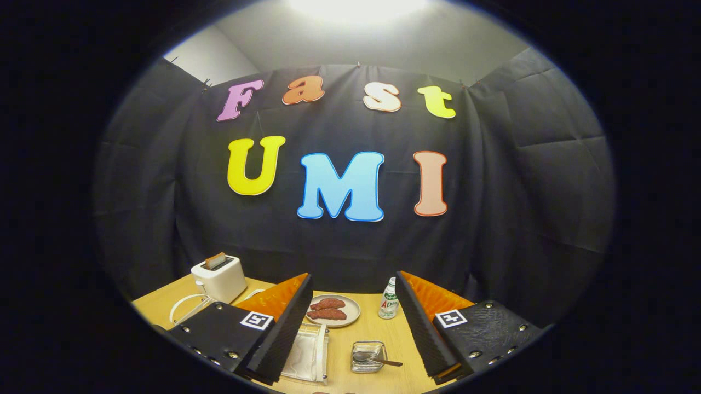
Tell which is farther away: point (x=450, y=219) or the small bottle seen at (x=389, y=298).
point (x=450, y=219)
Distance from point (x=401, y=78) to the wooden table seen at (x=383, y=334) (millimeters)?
1256 mm
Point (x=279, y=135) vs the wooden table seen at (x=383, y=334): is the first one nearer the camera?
no
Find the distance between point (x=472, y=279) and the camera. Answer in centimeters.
67.0 cm
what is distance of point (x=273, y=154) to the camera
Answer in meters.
0.682 m
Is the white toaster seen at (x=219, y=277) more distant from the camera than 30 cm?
yes
